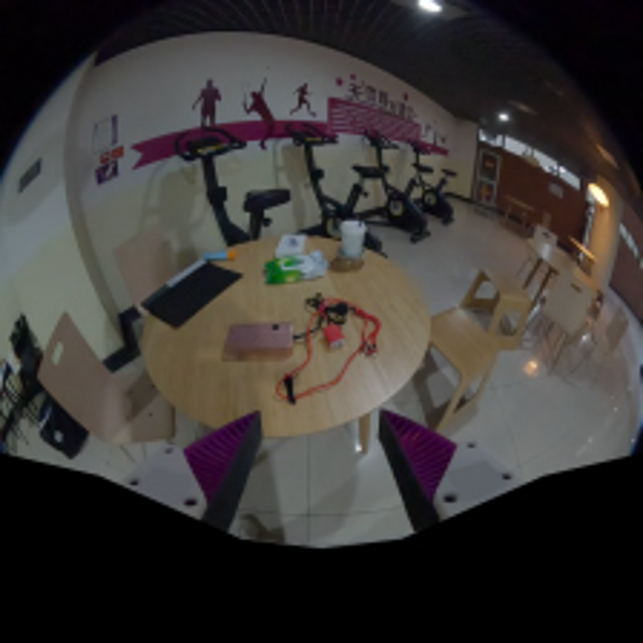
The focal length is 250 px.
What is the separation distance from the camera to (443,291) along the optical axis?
224.8cm

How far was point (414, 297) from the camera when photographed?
76.7 centimetres

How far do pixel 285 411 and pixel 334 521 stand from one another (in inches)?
32.53

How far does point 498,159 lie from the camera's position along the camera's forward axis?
14.782 feet

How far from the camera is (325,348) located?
59.7 cm

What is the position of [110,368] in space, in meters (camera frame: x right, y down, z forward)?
(-1.557, 0.356, 1.310)

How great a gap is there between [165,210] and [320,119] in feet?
6.59

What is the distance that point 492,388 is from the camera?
137.2cm

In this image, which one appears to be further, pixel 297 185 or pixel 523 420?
pixel 297 185

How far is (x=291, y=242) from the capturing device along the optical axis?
39.15 inches

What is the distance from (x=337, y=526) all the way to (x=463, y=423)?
0.91 metres

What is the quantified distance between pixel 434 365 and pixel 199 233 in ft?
7.34

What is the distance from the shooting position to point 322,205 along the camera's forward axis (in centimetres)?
231.4

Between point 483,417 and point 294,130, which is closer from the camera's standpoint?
point 483,417

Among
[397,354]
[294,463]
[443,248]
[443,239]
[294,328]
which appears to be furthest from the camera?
[443,239]

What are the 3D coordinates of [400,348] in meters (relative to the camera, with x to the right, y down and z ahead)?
(0.194, 0.069, 0.597)

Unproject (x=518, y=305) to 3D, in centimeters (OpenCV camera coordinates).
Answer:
(141.9, -10.7, 139.3)

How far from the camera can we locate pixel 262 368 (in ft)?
1.80

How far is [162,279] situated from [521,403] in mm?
2599

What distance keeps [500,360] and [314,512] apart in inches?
65.58

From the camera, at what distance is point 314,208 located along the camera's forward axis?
113.69 inches

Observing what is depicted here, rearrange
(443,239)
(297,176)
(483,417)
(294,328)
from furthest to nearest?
1. (443,239)
2. (297,176)
3. (483,417)
4. (294,328)

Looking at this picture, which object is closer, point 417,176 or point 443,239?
point 417,176
